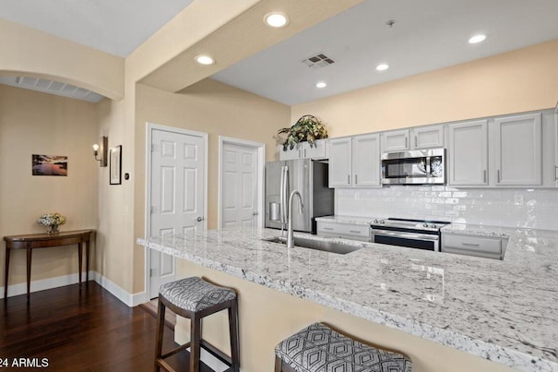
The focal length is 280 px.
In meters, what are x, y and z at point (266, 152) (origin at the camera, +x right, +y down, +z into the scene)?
(-0.23, -0.58, 4.78)

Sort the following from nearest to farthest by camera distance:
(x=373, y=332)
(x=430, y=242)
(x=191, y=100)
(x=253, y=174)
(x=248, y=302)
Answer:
(x=373, y=332) < (x=248, y=302) < (x=430, y=242) < (x=191, y=100) < (x=253, y=174)

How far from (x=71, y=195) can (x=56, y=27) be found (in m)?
2.32

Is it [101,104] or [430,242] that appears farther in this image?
[101,104]

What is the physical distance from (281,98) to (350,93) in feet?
3.80

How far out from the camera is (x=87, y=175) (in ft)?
13.8

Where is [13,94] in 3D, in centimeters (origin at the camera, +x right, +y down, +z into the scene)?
(-352, -121, 362)

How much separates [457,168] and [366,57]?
1708mm

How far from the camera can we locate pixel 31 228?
3.72 meters

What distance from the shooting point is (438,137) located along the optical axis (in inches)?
135

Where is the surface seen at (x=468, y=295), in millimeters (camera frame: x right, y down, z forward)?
(664, 385, 982)

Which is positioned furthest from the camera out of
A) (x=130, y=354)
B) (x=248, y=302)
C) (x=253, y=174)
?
(x=253, y=174)

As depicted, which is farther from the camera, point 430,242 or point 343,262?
point 430,242

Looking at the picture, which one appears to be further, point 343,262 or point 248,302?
point 248,302

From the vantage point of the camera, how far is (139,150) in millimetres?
3286

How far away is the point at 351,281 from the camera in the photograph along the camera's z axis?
3.73ft

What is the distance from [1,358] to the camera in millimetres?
2222

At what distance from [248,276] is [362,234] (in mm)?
2731

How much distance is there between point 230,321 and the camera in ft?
5.65

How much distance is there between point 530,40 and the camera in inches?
115

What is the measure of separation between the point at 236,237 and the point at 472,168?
2.85 metres

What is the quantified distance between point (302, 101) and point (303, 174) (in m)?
1.57

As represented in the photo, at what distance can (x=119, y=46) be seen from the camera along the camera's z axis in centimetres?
315
